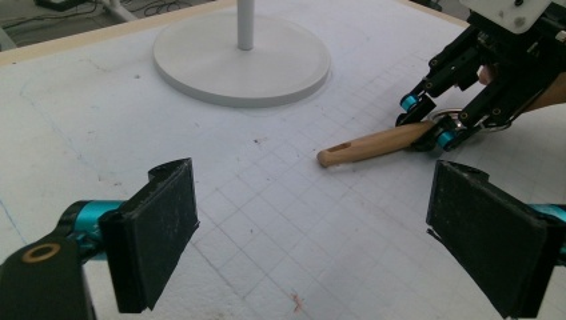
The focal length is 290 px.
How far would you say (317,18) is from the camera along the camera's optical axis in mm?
465

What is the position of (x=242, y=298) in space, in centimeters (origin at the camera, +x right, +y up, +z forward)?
(-2.4, -8.1, 17.0)

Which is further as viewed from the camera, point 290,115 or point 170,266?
point 290,115

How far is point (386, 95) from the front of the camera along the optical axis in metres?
0.335

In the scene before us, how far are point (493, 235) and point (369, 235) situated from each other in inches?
5.59

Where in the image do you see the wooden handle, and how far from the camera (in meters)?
[374,143], 0.250 meters

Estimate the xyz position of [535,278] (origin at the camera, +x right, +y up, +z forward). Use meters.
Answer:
(0.053, -0.025, 0.060)

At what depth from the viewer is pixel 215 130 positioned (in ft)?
0.861

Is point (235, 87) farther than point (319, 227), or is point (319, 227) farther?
point (235, 87)

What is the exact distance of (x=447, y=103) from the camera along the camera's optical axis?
34.0cm

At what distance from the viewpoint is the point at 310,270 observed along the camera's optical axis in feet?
0.609

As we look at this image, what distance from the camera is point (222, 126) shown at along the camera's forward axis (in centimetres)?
26.7

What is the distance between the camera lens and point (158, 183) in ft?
0.252

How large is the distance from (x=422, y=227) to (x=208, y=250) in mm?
156

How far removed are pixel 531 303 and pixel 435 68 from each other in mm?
250

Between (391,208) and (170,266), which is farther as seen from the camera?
(391,208)

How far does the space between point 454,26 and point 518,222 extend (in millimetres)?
587

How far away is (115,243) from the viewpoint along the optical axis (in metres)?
0.062
